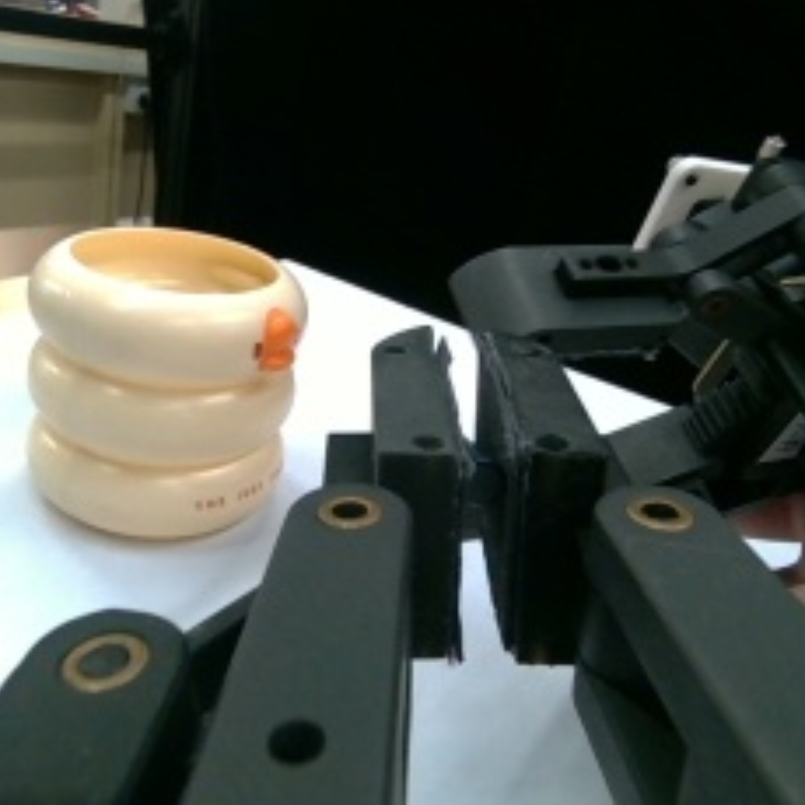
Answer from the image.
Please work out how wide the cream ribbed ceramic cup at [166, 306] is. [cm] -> 10
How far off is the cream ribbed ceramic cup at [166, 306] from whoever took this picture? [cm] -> 25
